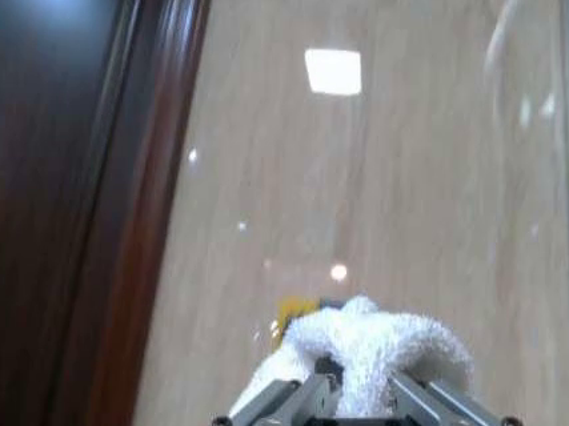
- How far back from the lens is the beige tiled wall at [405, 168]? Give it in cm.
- About 38.4 centimetres.
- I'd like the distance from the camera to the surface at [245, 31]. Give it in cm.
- About 45.0 centimetres.
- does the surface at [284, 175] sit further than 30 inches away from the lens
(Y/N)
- N.
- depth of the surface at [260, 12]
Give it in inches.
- About 17.8 inches.
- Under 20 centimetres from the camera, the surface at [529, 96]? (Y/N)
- N.
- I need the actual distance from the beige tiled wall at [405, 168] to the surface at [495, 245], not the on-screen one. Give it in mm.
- About 92 millimetres.
